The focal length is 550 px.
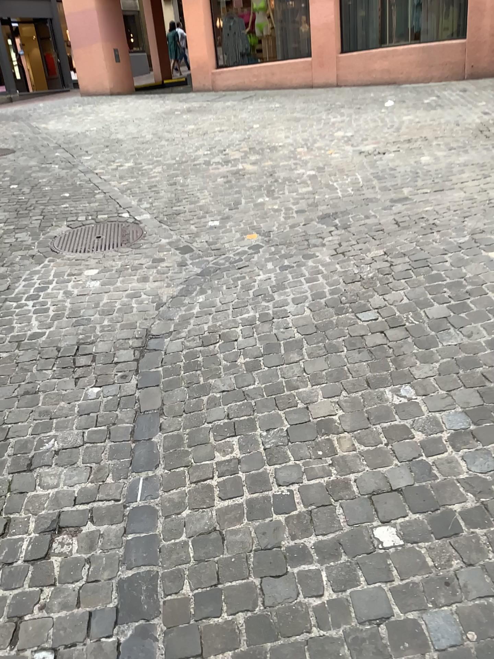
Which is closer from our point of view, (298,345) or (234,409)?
(234,409)

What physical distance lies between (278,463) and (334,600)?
561 millimetres

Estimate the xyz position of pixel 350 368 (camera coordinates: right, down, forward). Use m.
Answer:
(0.46, 0.20, 2.40)

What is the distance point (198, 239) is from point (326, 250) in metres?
1.04

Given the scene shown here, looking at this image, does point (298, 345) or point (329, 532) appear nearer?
point (329, 532)

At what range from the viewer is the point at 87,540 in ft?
5.95

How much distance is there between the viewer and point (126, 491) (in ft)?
6.51

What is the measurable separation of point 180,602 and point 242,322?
1563 millimetres

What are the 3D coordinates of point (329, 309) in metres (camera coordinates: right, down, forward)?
(0.43, -0.07, 2.85)

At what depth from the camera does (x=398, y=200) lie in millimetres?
4316

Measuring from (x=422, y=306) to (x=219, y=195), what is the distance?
273 centimetres

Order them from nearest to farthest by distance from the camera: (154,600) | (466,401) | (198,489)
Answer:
(154,600)
(198,489)
(466,401)

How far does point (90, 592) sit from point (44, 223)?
12.1 ft

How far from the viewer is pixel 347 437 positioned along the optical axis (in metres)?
2.04

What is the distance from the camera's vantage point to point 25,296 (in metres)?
3.46

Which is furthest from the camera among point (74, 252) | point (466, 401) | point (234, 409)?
point (74, 252)

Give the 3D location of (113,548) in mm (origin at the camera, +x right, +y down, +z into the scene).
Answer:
(-430, 733, 1777)

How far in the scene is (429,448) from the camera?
75.8 inches

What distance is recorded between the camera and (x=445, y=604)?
145cm

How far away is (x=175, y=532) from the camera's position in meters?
1.80

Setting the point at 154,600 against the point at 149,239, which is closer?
the point at 154,600

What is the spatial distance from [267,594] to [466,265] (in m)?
2.13

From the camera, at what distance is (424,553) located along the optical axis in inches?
62.5
